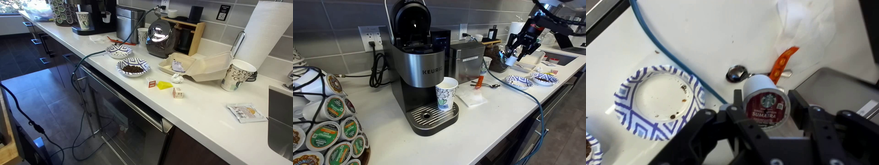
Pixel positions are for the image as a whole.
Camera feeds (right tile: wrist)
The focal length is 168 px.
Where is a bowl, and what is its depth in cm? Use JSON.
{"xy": [659, 98], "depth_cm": 33.0}
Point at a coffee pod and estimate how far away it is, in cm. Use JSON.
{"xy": [764, 103], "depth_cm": 15.8}
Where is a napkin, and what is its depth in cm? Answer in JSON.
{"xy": [805, 32], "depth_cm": 37.1}
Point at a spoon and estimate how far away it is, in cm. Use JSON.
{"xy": [737, 72], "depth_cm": 33.9}
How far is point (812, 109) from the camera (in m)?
0.123
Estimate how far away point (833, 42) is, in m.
0.406
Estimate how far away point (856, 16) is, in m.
0.400
